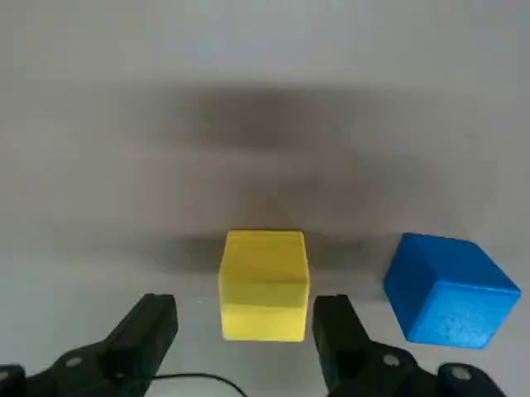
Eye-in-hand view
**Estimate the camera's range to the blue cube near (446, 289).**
Roughly 6.6 inches.

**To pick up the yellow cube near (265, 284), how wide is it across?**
Around 1.8 inches, I'd say.

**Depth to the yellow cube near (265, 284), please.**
I'd say 6.5 inches.

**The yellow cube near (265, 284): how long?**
2.6 inches, roughly.

